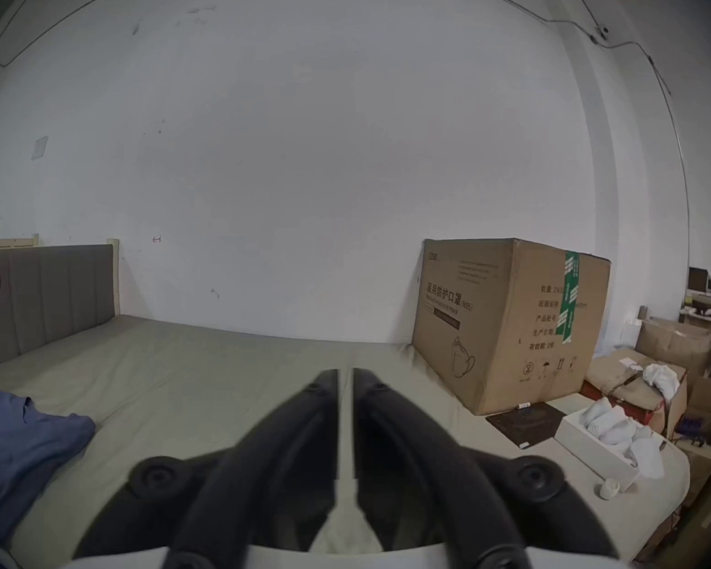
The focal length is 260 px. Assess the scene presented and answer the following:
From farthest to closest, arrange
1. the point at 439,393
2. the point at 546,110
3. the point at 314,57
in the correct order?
the point at 546,110 > the point at 314,57 > the point at 439,393

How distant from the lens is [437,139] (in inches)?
42.78

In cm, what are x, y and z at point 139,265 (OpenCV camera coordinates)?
(-105.4, -7.1, 97.7)

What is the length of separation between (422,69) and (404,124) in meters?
0.38

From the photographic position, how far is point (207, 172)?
97.4cm

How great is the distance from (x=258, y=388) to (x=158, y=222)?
3.021 ft

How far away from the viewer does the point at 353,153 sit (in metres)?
1.05

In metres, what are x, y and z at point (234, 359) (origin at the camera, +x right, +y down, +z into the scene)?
(-0.412, 0.265, 0.809)

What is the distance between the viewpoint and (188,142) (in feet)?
3.05

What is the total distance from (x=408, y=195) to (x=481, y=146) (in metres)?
0.50

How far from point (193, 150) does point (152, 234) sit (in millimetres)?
445

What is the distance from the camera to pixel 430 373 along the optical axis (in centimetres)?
89.7

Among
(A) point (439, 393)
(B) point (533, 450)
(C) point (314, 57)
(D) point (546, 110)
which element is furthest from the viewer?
(D) point (546, 110)

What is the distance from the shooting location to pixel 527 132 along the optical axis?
3.659 ft

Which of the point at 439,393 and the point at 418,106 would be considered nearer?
the point at 439,393

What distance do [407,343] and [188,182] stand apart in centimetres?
127.5

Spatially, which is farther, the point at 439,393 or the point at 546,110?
the point at 546,110

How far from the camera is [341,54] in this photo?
95.8cm

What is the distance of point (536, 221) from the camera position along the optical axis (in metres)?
1.20

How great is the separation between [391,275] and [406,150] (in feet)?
1.91

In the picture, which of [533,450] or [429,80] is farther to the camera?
[429,80]

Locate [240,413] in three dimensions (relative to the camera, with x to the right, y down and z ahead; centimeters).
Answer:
(-27.3, 31.7, 54.5)

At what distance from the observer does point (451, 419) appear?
0.61 m
